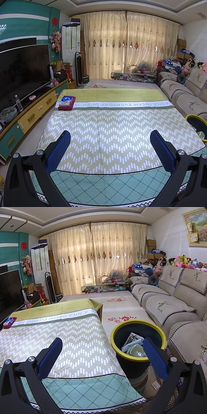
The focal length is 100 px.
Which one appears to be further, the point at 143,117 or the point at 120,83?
the point at 120,83

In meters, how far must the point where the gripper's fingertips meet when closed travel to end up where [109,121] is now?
0.234

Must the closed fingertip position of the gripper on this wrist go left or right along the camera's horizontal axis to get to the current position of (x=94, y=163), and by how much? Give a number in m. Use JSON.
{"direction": "left", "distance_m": 0.032}

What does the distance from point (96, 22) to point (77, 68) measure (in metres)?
1.570

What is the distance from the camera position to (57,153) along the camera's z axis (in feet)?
0.247

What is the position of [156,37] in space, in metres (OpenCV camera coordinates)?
(1.495, -1.935, 2.017)

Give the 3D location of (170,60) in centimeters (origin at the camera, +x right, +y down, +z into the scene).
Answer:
(194.8, -128.4, 214.7)

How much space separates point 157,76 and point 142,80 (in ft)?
1.504

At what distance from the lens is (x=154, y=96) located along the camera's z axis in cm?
50.7

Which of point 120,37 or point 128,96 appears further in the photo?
point 120,37

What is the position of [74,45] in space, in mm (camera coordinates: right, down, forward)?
(-795, -1538, 2215)

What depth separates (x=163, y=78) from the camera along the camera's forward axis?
1.880 meters

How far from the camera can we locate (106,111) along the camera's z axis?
1.371 ft

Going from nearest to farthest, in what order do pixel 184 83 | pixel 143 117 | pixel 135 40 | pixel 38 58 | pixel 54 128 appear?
pixel 54 128, pixel 143 117, pixel 38 58, pixel 184 83, pixel 135 40

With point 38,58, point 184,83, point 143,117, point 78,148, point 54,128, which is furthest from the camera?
point 184,83

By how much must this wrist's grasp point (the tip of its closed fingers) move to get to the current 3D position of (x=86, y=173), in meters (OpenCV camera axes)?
(-0.053, 0.134, 0.065)

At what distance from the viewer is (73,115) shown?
0.396 meters

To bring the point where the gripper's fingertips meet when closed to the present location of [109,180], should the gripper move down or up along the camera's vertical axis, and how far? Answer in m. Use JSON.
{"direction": "down", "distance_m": 0.144}

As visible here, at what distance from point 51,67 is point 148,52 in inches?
101.71

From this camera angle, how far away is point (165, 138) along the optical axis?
0.269m

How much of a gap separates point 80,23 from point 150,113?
10.442ft

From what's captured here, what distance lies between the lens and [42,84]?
5.589 feet

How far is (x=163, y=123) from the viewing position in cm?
33.1

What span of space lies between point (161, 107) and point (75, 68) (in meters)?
2.419

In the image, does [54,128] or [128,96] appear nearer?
[54,128]

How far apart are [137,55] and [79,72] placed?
172.9 centimetres

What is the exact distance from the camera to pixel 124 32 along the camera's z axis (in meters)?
2.210
